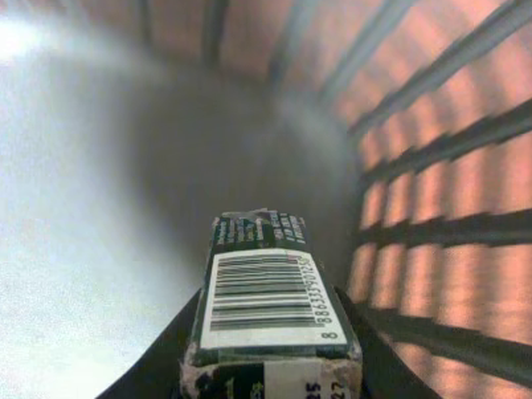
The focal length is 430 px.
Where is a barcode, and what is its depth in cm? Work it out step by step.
Location: (269, 306)
Edges: (206, 299), (327, 295)
Size in pixels = √((327 − 206)² + (299 − 295)²) = 121 px
Real size ≈ 2.1 cm
Distance = focal length × real size / size in pixels = 430 × 2.1 / 121 = 7.5 cm
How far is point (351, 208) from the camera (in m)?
0.224
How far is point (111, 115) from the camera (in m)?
0.222
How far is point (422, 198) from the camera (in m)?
0.166
